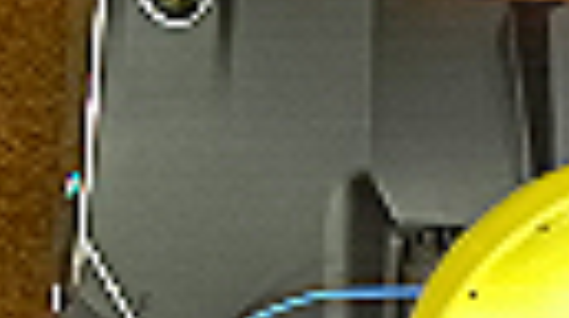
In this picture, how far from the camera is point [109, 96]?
42.6 cm

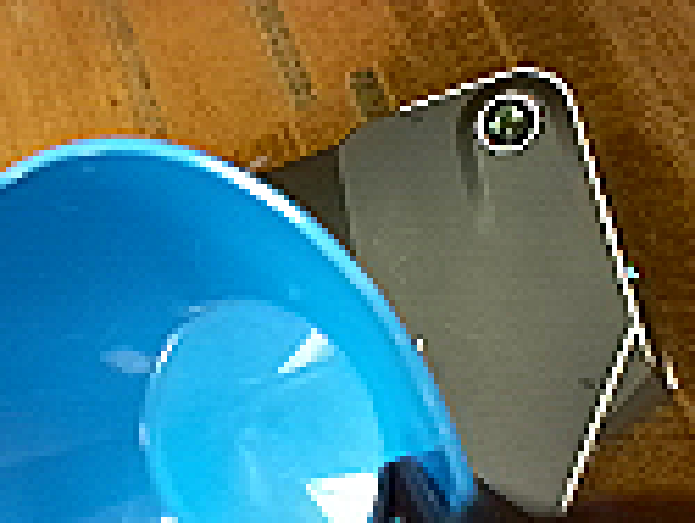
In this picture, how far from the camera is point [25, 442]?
15.9 cm

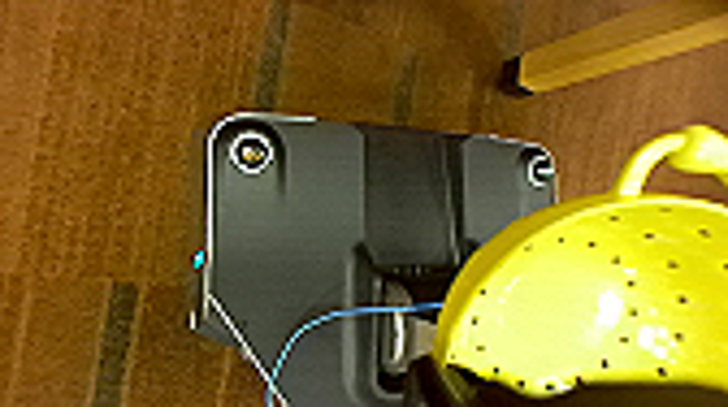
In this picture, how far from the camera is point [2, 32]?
65.0 cm

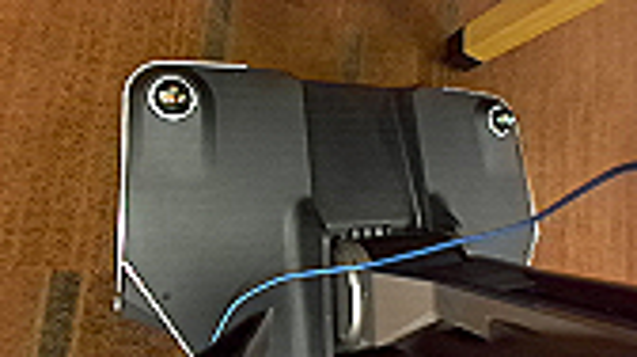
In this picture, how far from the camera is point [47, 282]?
59.3 cm

